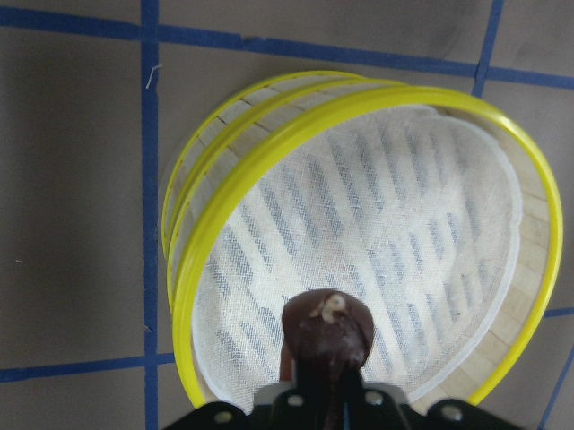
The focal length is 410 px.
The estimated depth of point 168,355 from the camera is 330mm.
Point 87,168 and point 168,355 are 160mm apart.
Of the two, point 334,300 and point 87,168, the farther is point 87,168.
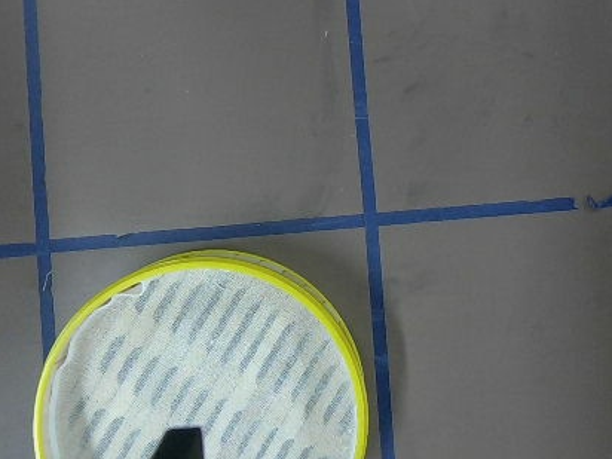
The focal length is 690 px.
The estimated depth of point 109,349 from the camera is 497mm.
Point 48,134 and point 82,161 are 33mm apart.
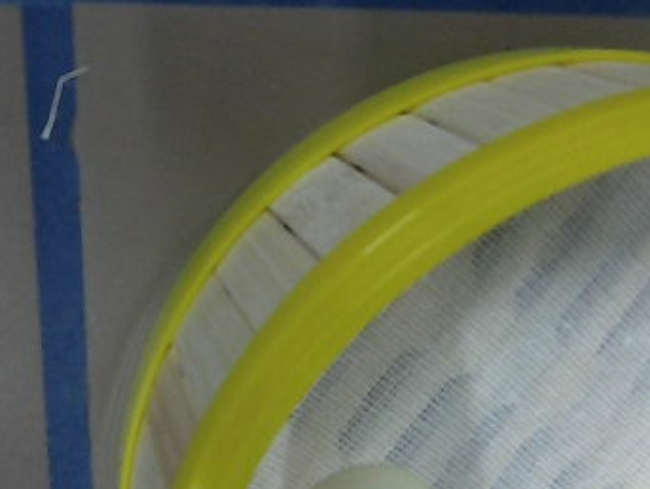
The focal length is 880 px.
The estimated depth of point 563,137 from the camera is 149mm.
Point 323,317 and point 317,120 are 66mm apart.
